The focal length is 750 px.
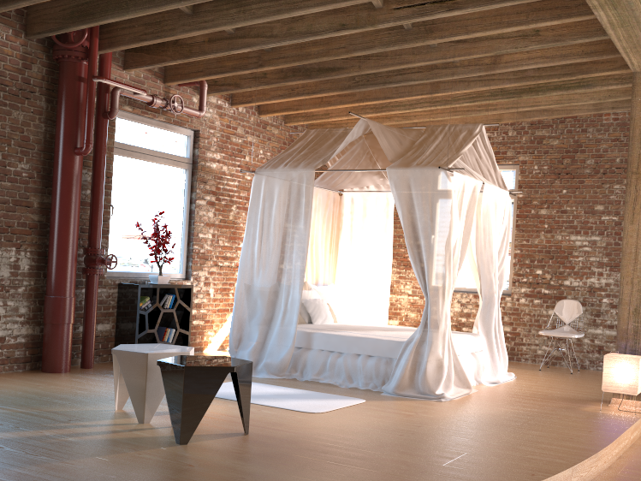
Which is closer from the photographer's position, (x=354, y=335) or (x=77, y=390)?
(x=77, y=390)

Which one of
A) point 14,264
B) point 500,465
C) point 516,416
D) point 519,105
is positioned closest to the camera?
point 500,465

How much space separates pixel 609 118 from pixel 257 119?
459 centimetres

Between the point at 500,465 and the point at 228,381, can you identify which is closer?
the point at 500,465

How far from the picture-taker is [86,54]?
7371 mm

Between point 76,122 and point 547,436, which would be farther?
point 76,122

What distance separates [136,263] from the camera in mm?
8595

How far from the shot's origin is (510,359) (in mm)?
10000

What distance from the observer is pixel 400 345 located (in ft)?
23.1

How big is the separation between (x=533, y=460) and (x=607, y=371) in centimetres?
226

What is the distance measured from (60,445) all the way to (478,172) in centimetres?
533

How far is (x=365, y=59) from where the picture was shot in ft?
26.4

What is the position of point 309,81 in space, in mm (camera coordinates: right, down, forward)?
(-122, -1753, 8476)

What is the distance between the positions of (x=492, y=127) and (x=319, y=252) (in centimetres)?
316

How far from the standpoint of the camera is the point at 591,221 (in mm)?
9537

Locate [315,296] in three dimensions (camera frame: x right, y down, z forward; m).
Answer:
(-0.05, 0.65, 8.69)

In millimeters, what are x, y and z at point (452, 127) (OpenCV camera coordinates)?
(1352, -1166, 7735)

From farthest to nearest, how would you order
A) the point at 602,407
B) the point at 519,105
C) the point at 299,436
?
the point at 519,105
the point at 602,407
the point at 299,436

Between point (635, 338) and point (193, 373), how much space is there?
4194 millimetres

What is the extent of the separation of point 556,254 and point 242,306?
4.36m

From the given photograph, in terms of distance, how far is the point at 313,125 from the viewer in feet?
36.6

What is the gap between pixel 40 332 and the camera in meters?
7.46

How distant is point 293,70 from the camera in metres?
8.52
